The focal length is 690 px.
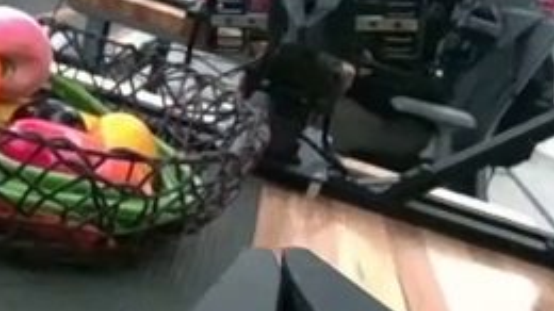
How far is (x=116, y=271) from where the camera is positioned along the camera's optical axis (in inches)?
18.70

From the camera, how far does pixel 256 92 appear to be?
0.77 m

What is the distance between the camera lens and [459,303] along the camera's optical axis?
0.62m

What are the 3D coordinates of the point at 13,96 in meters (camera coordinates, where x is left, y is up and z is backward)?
(0.214, 0.048, -0.546)

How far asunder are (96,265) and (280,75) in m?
0.34

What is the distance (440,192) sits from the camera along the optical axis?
2.727 feet

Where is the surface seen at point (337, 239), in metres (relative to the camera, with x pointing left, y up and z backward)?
(-0.057, -0.081, -0.666)

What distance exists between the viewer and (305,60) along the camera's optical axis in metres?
0.72

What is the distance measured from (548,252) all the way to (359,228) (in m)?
0.23

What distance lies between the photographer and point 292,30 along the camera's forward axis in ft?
2.28

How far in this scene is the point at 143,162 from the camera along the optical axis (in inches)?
16.78

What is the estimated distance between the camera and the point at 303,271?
0.10m

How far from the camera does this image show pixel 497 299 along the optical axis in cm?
65.2

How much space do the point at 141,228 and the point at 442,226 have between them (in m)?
0.42

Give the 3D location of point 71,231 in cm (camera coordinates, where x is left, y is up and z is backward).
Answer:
(13.4, -4.9, -43.9)

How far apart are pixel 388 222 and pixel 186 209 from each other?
13.65 inches

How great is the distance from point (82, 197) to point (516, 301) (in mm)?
430
